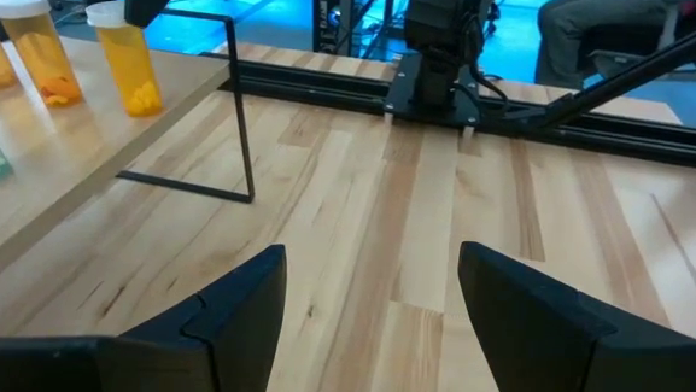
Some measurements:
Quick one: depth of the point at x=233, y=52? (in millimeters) 301 mm
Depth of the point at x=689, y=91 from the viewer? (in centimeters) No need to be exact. 250 cm
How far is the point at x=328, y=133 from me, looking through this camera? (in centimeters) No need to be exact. 51 cm
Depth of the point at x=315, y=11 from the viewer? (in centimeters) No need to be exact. 238 cm
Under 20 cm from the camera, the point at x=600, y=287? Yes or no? no
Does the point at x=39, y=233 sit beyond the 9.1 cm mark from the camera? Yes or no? yes
